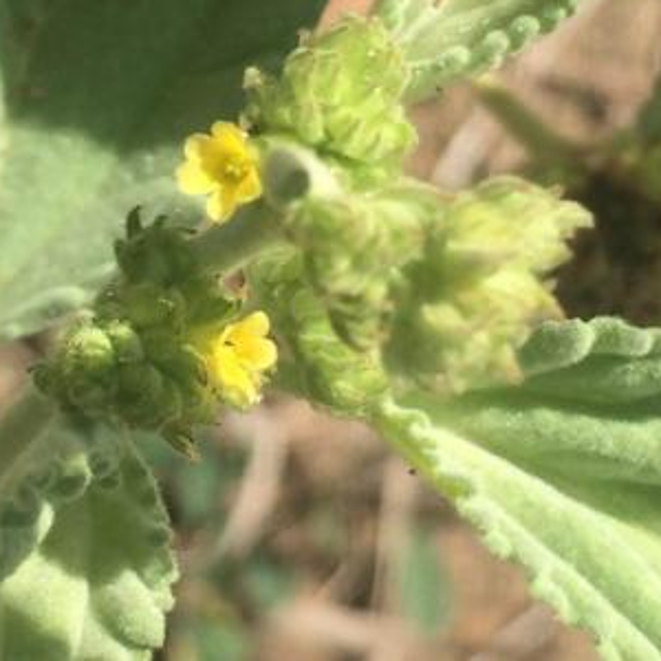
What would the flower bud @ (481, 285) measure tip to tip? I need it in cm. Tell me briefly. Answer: 1.6 cm.
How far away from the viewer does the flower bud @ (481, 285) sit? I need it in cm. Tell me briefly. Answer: I'd say 20.4 cm.
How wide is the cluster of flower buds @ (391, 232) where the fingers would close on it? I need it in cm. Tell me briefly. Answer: I'd say 1.9 cm.
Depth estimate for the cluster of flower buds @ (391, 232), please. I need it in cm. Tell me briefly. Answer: It's 20.5 cm away.
